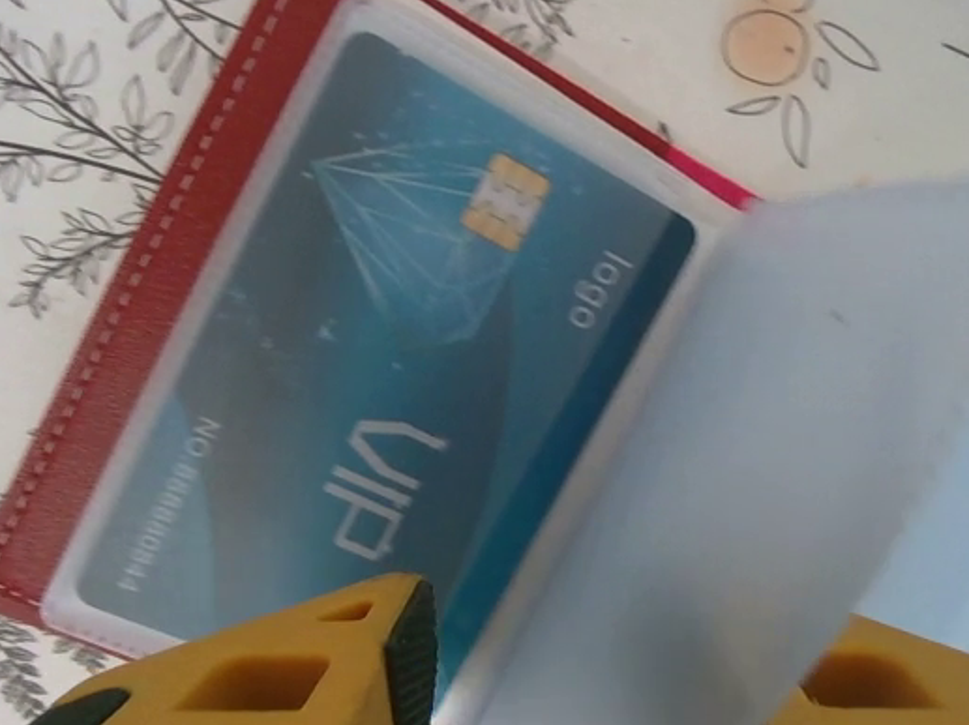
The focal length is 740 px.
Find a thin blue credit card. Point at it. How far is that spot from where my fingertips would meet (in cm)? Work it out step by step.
Where the fingertips would meet: pixel (555, 610), depth ≈ 9.4 cm
Thin blue credit card: pixel (433, 306), depth ≈ 10.9 cm
Ahead = object depth − fingertip depth = 10.9 − 9.4 = 1.5 cm
Right of the fingertips ≈ -1.8 cm
Down from the fingertips ≈ -3.9 cm
Total distance = √(ahead² + right² + down²) = √(1.5² + (-1.8)² + (-3.9)²) = 4.5 cm
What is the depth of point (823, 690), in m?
0.073
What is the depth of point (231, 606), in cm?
11.1
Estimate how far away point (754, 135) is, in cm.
11.1
